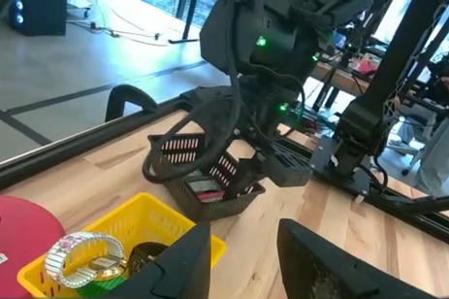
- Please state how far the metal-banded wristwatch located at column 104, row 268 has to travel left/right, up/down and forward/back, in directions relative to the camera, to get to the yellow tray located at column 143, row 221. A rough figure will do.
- Right by 18 mm, then up by 32 mm, then forward by 72 mm
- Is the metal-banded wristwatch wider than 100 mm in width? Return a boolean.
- False
